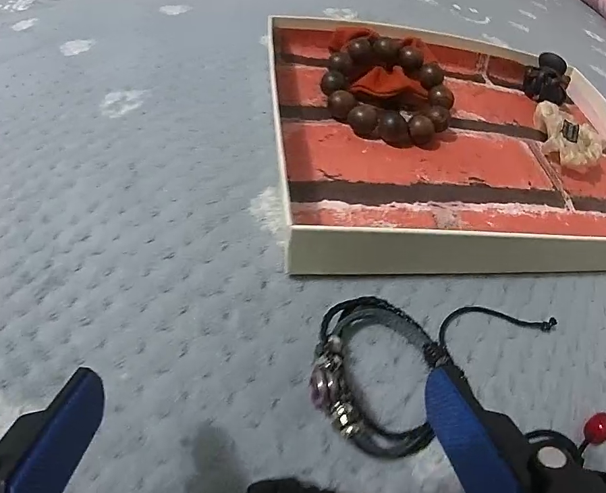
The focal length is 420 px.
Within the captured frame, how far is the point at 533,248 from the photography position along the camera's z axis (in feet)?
0.622

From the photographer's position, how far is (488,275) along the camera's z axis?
20.7 centimetres

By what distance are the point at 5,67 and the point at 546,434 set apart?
50.0 cm

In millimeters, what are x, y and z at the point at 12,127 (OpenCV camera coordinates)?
(-211, -90, 244)

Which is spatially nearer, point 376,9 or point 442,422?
point 442,422

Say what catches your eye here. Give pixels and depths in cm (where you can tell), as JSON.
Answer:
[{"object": "wooden bead bracelet", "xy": [389, 95]}, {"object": "shallow cream tray", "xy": [486, 260], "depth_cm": 19.5}]

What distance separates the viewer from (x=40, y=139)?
0.237 meters

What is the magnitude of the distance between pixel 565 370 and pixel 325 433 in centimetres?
12.8

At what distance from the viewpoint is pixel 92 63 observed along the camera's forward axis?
0.309 meters

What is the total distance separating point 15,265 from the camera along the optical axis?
17.5 centimetres

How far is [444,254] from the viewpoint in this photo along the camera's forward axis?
0.618ft

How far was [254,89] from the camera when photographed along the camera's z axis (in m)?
0.292

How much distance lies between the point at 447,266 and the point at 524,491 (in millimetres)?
143

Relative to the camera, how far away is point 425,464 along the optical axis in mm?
146

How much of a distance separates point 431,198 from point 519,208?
0.064m

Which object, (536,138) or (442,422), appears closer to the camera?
(442,422)

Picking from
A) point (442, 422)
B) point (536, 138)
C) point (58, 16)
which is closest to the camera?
point (442, 422)

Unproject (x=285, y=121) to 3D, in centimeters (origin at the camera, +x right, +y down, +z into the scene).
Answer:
(-1.0, -8.2, 26.8)
